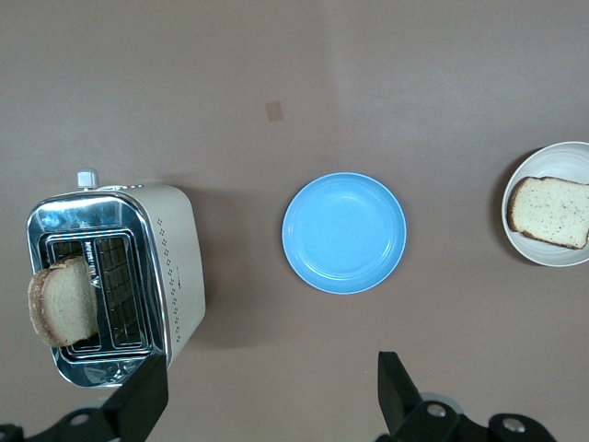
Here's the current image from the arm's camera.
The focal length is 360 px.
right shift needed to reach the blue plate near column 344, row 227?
yes
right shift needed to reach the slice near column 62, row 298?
no
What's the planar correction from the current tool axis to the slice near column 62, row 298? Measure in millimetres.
left by 260 mm, down by 44 mm
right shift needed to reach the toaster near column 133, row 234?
no
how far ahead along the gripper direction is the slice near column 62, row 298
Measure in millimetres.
238 mm
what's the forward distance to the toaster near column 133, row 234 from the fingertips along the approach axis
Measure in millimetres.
256 mm
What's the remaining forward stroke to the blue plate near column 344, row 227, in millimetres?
425 mm
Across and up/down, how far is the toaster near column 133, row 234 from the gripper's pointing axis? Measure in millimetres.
left by 182 mm, up by 29 mm
